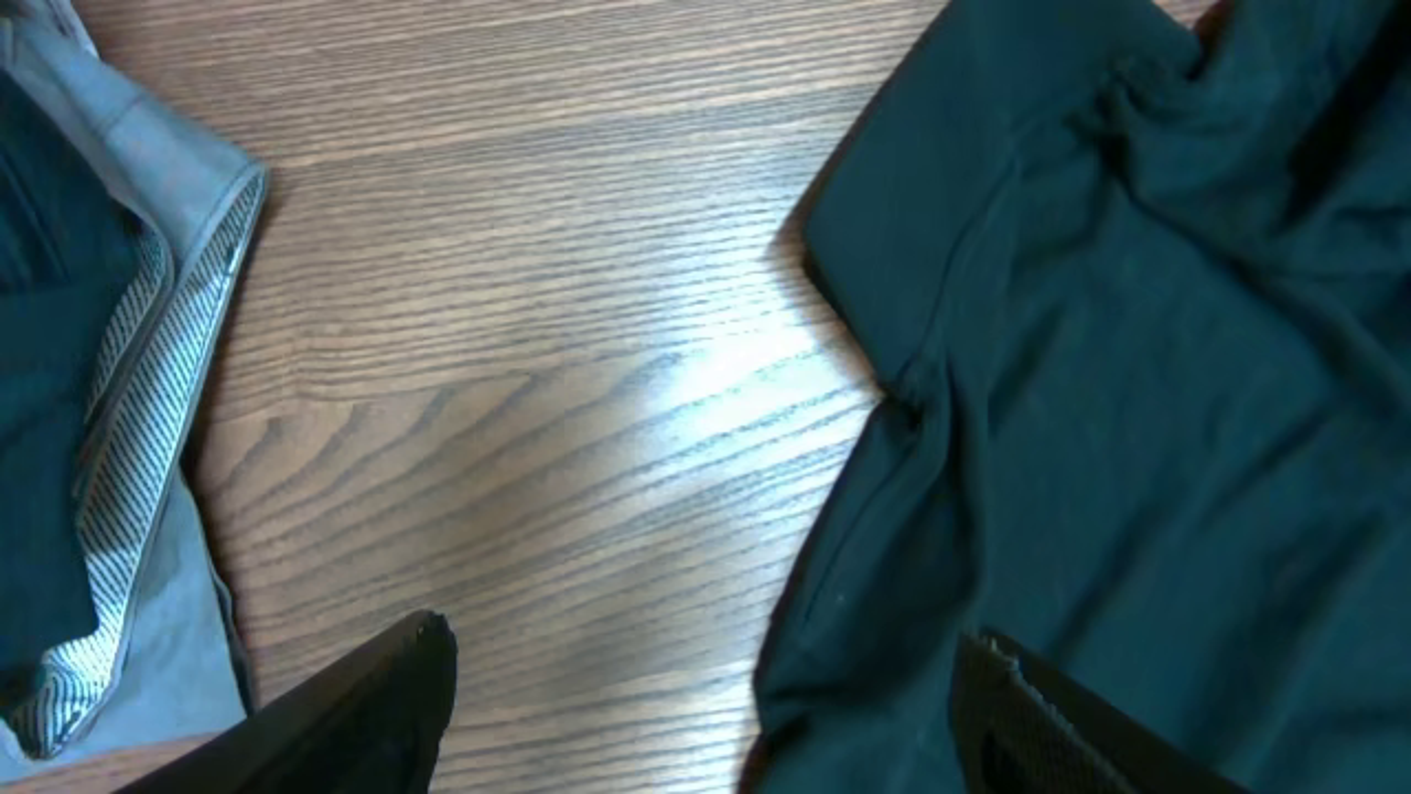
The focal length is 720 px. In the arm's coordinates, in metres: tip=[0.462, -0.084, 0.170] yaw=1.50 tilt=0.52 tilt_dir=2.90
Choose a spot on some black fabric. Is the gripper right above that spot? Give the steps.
Black fabric: at (67, 250)
Where the gripper would land: (660, 511)
Error right in the image ~ -0.150 m
Error up in the image ~ 0.073 m
Image right, in the arm's axes = (cos(yaw), sin(yaw)) = (cos(1.50), sin(1.50)) = (0.071, 0.997)
Image up, in the arm's axes = (-sin(yaw), cos(yaw)) = (-0.997, 0.071)
Move = error right * image right + error up * image up = -0.150 * (0.071, 0.997) + 0.073 * (-0.997, 0.071) = (-0.083, -0.144) m
Goal = tip + move = (0.462, -0.084) + (-0.083, -0.144) = (0.379, -0.228) m
Length of the move = sqrt((-0.083)**2 + (-0.144)**2) = 0.166 m
Lined up (within 0.02 m)? 0.166 >= 0.02, so no
